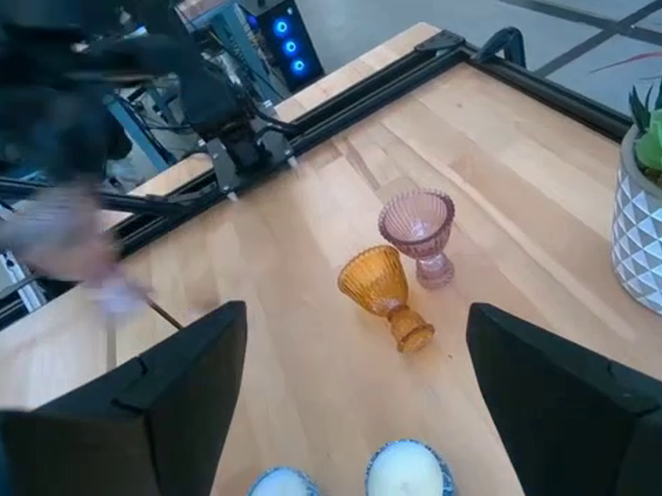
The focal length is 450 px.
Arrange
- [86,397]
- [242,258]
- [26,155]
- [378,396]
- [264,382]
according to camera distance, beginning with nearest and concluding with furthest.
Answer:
[86,397] < [26,155] < [378,396] < [264,382] < [242,258]

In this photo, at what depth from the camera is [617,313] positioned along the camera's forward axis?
373mm

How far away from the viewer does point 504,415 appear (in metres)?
0.09

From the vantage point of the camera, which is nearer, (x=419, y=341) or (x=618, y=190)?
(x=618, y=190)

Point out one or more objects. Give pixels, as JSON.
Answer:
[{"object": "amber glass holder", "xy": [384, 292]}]

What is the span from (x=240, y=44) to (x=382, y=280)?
2.07 meters

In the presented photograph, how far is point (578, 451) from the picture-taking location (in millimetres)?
69

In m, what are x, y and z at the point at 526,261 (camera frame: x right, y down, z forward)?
(0.188, 0.012, 0.435)

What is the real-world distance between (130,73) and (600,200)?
0.44 metres

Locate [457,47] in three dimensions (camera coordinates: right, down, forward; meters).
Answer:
(0.195, -0.310, 0.692)

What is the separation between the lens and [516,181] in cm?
50.6

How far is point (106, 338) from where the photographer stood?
14.33 inches

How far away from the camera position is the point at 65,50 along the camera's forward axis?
266 millimetres

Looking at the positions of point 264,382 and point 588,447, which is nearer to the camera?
point 588,447

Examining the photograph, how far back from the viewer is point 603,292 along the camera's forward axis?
0.39 metres

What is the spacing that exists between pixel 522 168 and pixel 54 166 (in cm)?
45.9

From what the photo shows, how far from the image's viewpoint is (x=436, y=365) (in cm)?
40.1

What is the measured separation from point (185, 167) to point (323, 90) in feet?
0.94
